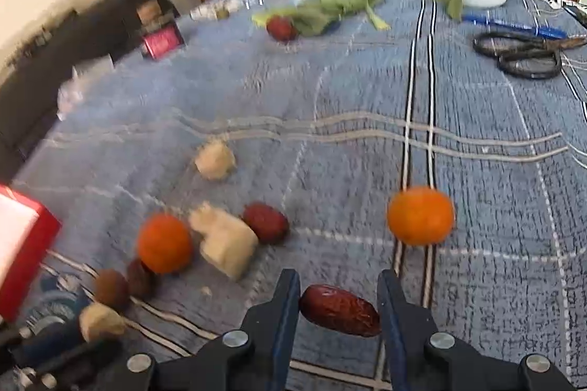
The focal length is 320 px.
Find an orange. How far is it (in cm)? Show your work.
Pixel: (419, 214)
Edge pixels: (387, 217), (453, 214)
Span in pixels = √((453 - 387)² + (217 - 214)²) = 66 px
Real span ≈ 3.1 cm
Depth = focal length × real span / span in pixels = 320 × 3.1 / 66 = 15.0 cm
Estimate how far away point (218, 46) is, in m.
0.37
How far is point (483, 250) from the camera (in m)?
0.15
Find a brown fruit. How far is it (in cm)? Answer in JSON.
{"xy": [327, 306], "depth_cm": 11.5}
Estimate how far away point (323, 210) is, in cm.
17.9
